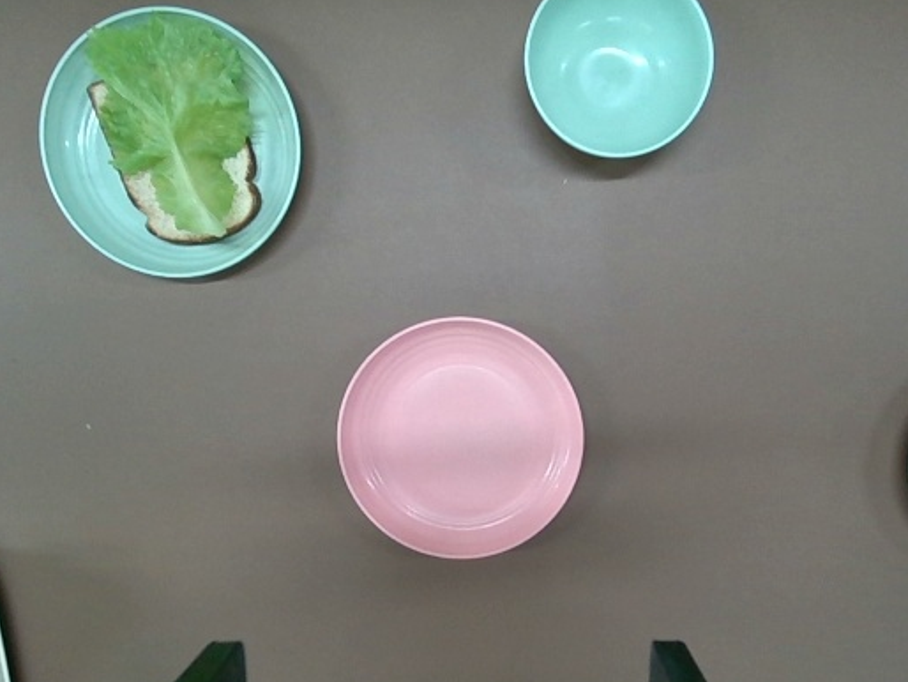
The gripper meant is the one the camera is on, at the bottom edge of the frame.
The distance from the gripper fingertips to the pink plate at pixel 461,416 is what? Roughly is fine. -> approx. 16 in
